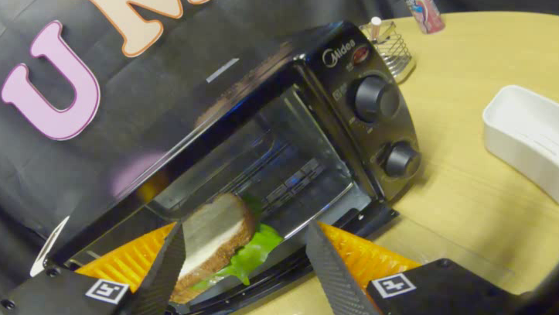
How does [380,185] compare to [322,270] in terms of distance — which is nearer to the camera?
[322,270]

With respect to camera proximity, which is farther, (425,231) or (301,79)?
(425,231)

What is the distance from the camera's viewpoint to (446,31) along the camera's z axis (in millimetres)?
389

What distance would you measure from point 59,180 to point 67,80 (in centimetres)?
33.3

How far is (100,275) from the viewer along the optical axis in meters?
0.07

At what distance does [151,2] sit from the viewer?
17.42 inches

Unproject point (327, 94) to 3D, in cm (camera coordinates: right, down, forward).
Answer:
(3.0, -4.3, 14.8)

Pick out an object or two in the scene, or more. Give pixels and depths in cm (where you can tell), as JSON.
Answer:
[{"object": "small wire holder", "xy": [393, 48]}, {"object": "sandwich", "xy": [216, 244], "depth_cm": 17.0}, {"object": "wooden table", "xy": [475, 208]}, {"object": "toaster oven", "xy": [290, 123]}, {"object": "white rectangular container", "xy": [540, 142]}]

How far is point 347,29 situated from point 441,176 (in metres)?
0.19

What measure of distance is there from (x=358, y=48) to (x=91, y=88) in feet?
2.03

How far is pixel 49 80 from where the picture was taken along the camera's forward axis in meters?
0.42

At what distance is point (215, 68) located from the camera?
0.57 meters

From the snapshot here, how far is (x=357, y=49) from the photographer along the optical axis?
0.14 m

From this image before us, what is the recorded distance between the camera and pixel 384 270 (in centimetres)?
9.1

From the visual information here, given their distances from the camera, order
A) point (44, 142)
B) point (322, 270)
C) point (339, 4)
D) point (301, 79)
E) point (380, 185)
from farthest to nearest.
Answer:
1. point (339, 4)
2. point (44, 142)
3. point (380, 185)
4. point (301, 79)
5. point (322, 270)

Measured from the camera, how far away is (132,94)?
20.64 inches

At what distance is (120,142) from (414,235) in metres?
0.65

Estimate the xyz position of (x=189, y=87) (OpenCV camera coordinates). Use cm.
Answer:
(-22.1, -19.3, 57.2)
